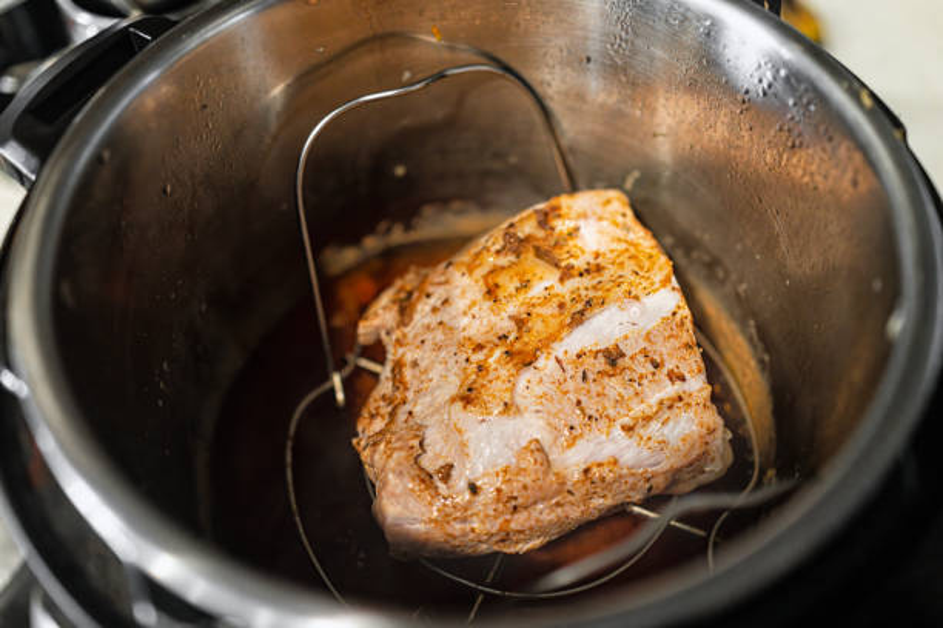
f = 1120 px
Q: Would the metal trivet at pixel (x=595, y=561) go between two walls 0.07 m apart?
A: No.
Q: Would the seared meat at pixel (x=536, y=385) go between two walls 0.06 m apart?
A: No.
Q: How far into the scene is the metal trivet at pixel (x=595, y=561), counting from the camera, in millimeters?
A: 352
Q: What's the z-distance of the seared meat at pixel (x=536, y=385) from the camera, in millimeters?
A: 328
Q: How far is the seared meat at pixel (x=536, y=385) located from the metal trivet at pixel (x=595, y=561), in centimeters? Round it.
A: 6
